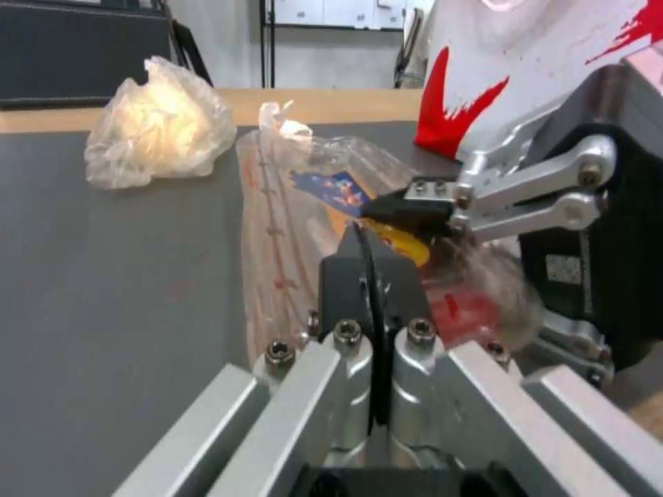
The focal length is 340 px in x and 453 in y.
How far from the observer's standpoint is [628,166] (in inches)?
4.50

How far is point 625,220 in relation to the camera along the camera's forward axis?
0.120 metres

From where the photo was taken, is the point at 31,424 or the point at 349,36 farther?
the point at 349,36

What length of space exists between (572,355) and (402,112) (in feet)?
1.486

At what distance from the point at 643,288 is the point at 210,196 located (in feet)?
0.827

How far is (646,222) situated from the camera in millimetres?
116

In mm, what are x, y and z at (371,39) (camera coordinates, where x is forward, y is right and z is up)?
(2995, 363, 1406)

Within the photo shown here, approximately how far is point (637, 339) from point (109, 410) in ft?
0.664

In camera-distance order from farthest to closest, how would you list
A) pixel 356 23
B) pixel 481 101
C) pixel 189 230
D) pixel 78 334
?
pixel 356 23
pixel 481 101
pixel 189 230
pixel 78 334

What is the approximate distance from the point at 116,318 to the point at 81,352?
18 millimetres

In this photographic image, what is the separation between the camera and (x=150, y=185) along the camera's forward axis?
0.264m

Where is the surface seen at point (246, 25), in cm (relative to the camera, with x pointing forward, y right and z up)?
(254.5, -64.9, 128.1)

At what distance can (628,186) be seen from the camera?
0.381 ft

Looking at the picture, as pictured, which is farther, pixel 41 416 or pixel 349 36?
pixel 349 36

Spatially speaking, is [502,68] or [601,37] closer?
[601,37]

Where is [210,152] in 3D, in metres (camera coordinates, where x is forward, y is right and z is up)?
(0.278, -0.100, 0.060)

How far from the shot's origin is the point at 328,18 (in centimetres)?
262.1

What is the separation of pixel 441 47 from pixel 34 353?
36.8cm

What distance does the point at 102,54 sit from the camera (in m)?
0.438

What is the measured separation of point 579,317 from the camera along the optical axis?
14.6cm

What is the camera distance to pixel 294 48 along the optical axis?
2.764m

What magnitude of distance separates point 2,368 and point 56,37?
1.381 feet

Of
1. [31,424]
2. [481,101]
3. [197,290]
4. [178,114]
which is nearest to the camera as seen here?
[31,424]
